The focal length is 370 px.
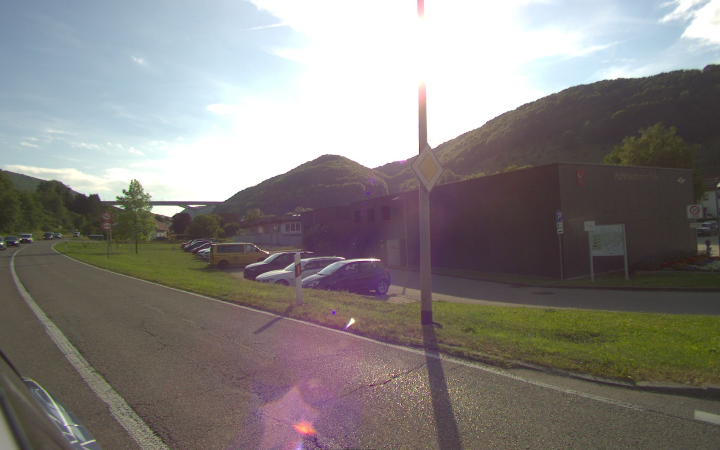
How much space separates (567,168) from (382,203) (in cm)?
1611

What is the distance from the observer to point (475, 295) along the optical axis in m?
14.8

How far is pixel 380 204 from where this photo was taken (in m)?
32.8

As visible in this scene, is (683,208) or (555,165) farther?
(683,208)

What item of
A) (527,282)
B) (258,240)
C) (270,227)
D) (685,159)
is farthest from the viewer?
(258,240)

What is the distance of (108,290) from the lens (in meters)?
10.5

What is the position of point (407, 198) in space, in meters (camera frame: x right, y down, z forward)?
(4.18, -1.97, 29.82)

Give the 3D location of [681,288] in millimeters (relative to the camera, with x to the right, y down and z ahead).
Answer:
(11107, 2133, 12716)

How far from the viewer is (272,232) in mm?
71723

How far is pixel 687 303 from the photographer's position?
10.5m

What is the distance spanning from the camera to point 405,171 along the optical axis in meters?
6.06

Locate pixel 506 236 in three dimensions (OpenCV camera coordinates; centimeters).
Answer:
(864, 69, 2130)

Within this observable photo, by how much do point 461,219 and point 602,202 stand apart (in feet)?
25.0

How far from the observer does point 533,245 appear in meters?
19.8

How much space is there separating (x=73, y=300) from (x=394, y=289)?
468 inches

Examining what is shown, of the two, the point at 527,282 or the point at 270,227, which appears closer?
the point at 527,282

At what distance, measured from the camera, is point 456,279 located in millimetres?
20032

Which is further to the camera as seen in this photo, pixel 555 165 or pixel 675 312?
pixel 555 165

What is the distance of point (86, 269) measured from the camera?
59.4 ft

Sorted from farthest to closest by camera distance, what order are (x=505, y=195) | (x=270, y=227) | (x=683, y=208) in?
(x=270, y=227)
(x=683, y=208)
(x=505, y=195)

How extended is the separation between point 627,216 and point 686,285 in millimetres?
9484

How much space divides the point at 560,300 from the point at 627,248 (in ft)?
18.6

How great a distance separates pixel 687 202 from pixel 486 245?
12647 mm
